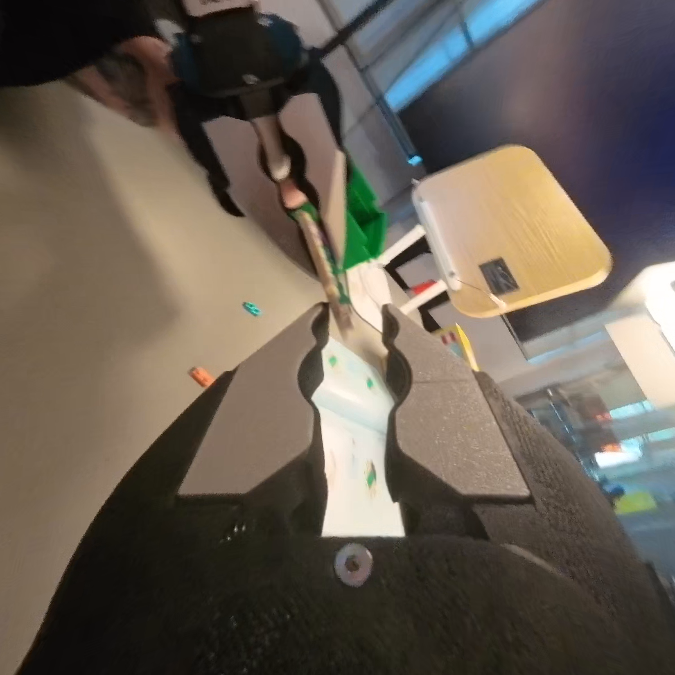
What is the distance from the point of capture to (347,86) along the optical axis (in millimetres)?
2377

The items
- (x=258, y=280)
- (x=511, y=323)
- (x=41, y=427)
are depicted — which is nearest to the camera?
(x=41, y=427)

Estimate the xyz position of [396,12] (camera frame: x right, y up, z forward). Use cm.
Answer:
(39.5, 210.7, 210.7)

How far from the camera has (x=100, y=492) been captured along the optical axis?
0.195m

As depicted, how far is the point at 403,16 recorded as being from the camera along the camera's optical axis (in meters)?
2.120

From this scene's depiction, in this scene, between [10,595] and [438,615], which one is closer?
[438,615]

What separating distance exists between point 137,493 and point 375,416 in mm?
394

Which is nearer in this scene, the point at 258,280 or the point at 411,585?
the point at 411,585

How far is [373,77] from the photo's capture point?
2.357 meters

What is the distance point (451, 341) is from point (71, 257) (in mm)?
452

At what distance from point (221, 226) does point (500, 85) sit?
4.402 ft

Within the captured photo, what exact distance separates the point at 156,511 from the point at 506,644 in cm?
6.0

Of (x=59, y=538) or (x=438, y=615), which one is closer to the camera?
(x=438, y=615)

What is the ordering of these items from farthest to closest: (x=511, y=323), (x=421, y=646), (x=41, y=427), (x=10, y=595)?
1. (x=511, y=323)
2. (x=41, y=427)
3. (x=10, y=595)
4. (x=421, y=646)

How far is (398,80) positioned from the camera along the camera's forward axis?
236.7cm

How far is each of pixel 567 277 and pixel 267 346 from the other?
53.0cm

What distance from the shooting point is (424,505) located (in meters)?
0.069

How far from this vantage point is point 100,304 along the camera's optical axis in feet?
0.785

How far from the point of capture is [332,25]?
2149 millimetres

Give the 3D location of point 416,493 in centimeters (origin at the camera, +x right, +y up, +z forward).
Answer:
(1.8, -3.3, 7.0)

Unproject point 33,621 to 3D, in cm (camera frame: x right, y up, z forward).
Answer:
(-13.4, -12.7, 15.7)

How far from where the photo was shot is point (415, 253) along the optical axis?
1.797 m

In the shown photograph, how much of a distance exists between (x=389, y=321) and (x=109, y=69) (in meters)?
0.295
